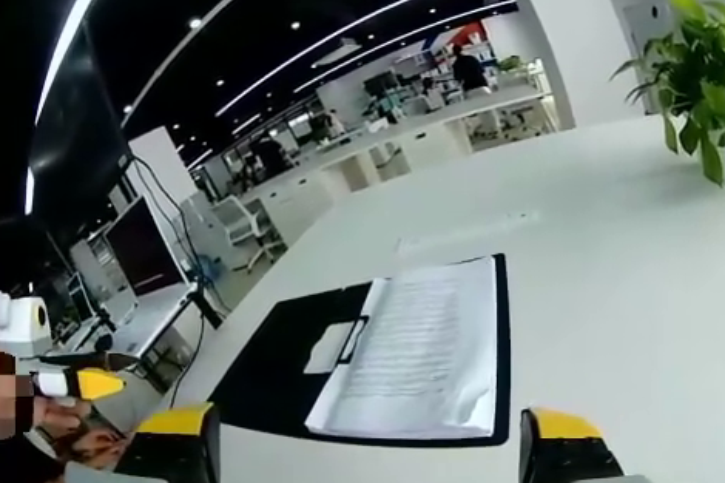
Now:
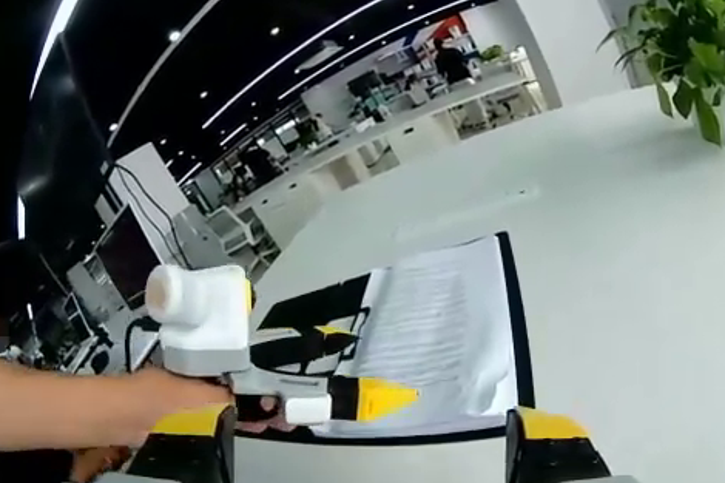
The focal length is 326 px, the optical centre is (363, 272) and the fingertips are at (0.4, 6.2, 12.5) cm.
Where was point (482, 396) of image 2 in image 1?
[462, 409]
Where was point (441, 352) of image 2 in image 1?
[431, 365]
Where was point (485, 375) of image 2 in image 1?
[467, 390]
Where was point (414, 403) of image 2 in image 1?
[401, 410]
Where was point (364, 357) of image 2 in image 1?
[360, 363]
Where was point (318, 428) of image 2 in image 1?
[313, 425]
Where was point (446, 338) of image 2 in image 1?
[436, 352]
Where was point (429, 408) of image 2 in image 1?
[415, 415]
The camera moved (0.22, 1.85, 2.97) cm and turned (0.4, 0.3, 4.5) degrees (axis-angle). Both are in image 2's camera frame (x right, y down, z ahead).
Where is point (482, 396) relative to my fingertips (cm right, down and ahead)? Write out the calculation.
Match in image 1: (462, 409)
Lens distortion: too large to triangulate
Depth ≈ 25.1 cm
Right of the camera ≈ 10.1 cm
Down from the camera ≈ 10.6 cm
Offset = (right, down, depth) − fingertips = (10.1, 10.6, 25.1) − (0.4, 6.2, 12.5) = (9.7, 4.4, 12.6) cm
Between the fingers? no
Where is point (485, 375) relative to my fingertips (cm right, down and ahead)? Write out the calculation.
Match in image 1: (467, 390)
Lens distortion: too large to triangulate
Depth ≈ 26.7 cm
Right of the camera ≈ 10.9 cm
Down from the camera ≈ 9.2 cm
Offset = (right, down, depth) − fingertips = (10.9, 9.2, 26.7) − (0.4, 6.2, 12.5) = (10.5, 3.0, 14.2) cm
Between the fingers? no
